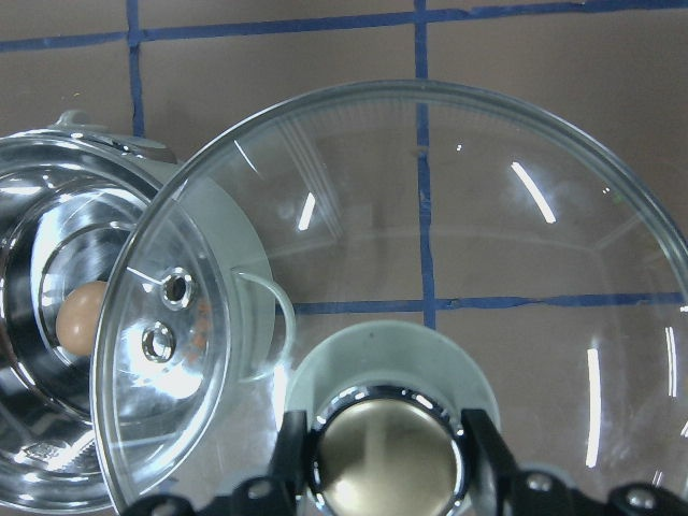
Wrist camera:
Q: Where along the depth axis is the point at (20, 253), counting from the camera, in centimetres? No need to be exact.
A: 39
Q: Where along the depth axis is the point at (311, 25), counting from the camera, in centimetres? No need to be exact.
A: 42
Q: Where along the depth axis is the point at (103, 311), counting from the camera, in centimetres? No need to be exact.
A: 20
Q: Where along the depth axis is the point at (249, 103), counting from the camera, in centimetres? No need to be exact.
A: 42
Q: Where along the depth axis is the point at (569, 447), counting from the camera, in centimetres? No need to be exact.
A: 43
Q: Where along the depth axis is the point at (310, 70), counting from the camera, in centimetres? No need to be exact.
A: 42
